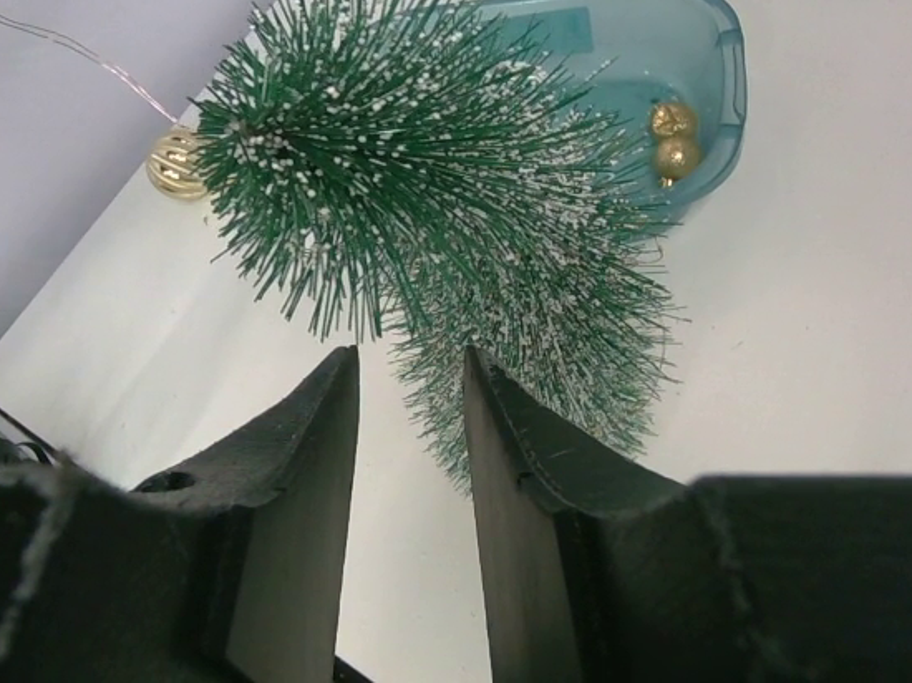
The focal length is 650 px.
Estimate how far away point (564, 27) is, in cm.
60.7
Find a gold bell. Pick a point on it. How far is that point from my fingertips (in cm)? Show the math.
Where the fingertips would meet: at (408, 363), depth ≈ 14.9 cm
Gold bell: at (171, 159), depth ≈ 69.2 cm
Ahead = object depth - fingertip depth = 69.2 - 14.9 = 54.3 cm
Right of the fingertips ≈ -25.8 cm
Down from the fingertips ≈ -15.6 cm
Straight-line distance = √(ahead² + right² + down²) = √(54.3² + (-25.8)² + (-15.6)²) = 62.1 cm
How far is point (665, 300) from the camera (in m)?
0.483
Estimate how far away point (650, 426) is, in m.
0.452
